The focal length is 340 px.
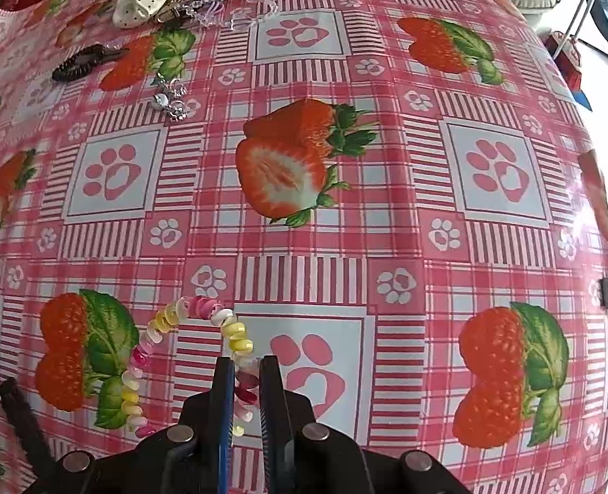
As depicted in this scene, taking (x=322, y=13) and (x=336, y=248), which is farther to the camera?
(x=322, y=13)

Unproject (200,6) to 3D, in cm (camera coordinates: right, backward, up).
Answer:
(-8.2, -24.5, 22.8)

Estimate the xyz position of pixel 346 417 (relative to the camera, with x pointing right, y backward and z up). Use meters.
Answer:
(0.023, -0.148, -0.081)

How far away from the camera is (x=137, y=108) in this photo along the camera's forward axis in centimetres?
21.5

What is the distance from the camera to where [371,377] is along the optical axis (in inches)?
6.06

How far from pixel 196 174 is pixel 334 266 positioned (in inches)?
3.87

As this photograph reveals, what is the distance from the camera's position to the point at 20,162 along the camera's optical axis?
0.694 feet

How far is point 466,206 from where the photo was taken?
17.9 cm

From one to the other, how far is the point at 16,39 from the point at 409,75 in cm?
55.6

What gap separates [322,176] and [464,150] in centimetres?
9.5

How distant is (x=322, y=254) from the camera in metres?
0.17

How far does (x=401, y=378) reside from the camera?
6.03 inches

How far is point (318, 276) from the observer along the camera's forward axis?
0.17 metres

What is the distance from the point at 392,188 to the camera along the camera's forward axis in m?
0.18

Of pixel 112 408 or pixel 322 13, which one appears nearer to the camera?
pixel 112 408

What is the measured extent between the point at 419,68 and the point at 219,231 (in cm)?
18.6

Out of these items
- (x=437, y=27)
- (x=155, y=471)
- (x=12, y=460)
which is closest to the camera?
(x=155, y=471)

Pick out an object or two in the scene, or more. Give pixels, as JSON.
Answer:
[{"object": "pastel spiral bracelet", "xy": [165, 321]}]
